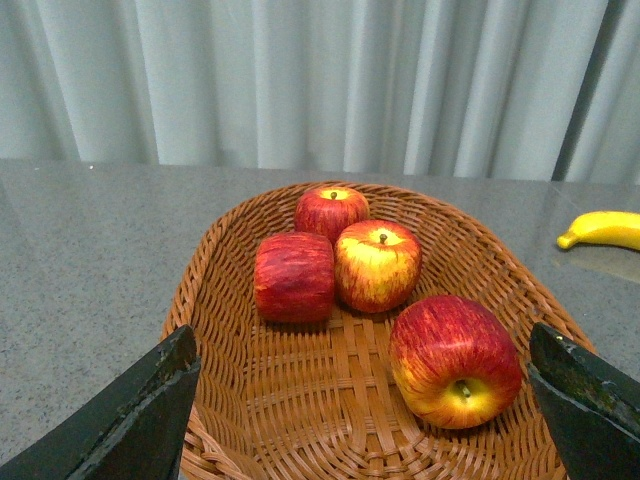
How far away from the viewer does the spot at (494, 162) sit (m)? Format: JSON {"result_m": 0.671}
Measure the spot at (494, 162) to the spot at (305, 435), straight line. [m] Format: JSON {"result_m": 0.593}
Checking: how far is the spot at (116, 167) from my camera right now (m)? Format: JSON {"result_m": 0.655}
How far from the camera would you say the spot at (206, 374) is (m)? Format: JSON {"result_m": 0.223}
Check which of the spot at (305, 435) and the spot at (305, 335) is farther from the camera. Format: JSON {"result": "spot at (305, 335)"}
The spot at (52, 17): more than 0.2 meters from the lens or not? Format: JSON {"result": true}
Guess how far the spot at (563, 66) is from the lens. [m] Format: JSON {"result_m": 0.559}
